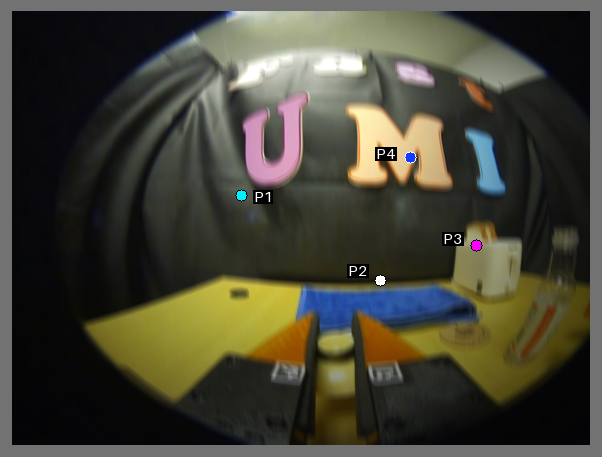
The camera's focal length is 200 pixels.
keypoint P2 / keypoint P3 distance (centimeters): 30.7
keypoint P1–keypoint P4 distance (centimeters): 53.7
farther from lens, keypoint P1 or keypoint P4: keypoint P1
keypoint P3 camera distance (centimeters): 32.3
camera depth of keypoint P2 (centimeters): 52.5
